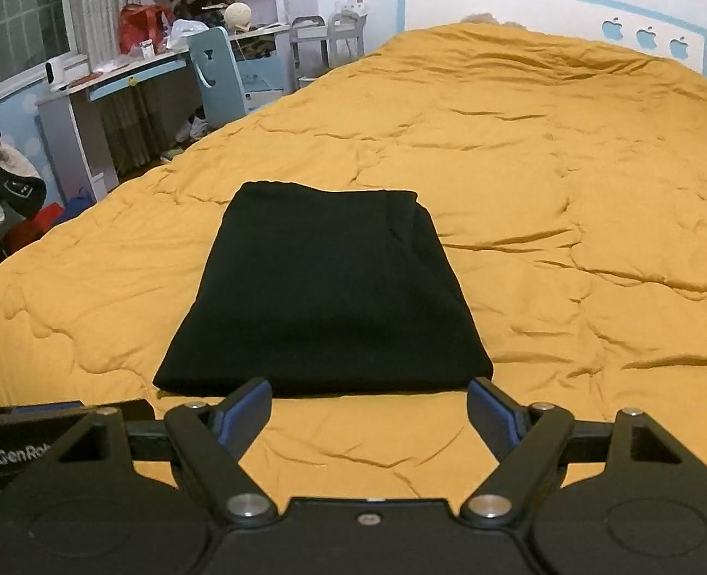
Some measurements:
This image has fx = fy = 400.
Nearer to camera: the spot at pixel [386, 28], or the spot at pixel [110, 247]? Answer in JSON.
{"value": "spot at pixel [110, 247]"}
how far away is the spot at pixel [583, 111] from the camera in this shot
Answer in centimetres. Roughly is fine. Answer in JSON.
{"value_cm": 96}
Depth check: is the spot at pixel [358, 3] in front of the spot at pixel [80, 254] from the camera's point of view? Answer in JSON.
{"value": false}
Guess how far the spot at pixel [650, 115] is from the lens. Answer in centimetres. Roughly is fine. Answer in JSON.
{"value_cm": 96}
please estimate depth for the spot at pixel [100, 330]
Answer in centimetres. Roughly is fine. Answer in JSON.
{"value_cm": 68}
